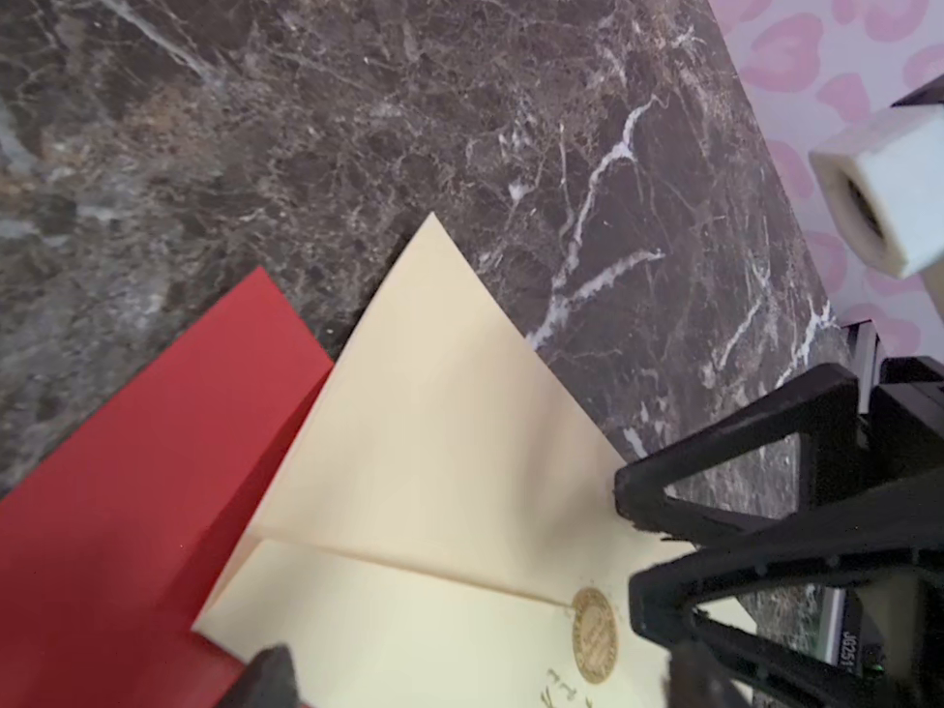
**Question:** From the camera's view, a person staring at the round gold seal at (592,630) hears 'look at the envelope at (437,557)'. Which way do they turn, left or right?
(1) right
(2) left
**Answer:** (2) left

**Question:** Which side of the round gold seal, right or left in the camera view, faces away from the envelope?
(1) right
(2) left
**Answer:** (1) right

